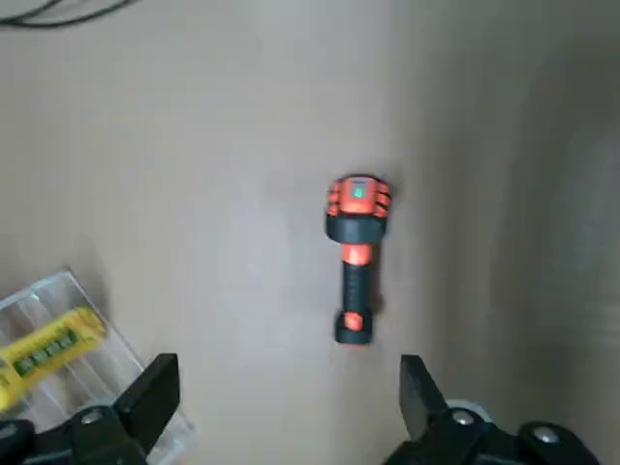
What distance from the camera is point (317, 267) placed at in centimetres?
50.1

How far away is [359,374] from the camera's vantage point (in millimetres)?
523

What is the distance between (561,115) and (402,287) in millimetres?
273

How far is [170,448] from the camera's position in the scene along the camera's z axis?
578mm

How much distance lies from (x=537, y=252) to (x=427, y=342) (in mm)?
178

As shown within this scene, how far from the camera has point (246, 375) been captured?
547 mm

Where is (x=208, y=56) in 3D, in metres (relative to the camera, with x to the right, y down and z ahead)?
(-0.129, -0.227, 0.467)

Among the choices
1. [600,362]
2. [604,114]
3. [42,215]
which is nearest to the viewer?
[604,114]

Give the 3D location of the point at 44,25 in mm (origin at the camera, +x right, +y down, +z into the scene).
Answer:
(-348, -276, 486)

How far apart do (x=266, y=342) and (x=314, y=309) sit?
0.09 meters

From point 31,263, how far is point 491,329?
2.170ft

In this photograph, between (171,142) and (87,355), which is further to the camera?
(87,355)

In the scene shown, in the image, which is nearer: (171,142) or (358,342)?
(358,342)

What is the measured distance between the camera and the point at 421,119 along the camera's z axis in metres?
0.45

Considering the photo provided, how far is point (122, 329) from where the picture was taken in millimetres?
558

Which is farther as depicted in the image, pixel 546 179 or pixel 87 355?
pixel 87 355

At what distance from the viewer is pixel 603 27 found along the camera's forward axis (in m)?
0.41

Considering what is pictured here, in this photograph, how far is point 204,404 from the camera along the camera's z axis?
565mm

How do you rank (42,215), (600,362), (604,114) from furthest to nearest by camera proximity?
(42,215), (600,362), (604,114)

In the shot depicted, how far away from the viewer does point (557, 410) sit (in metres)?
0.50

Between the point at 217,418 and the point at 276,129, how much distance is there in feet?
1.42

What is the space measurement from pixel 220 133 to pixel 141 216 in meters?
0.16

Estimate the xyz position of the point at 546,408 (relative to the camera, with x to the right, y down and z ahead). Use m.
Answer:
(0.314, 0.228, 0.498)
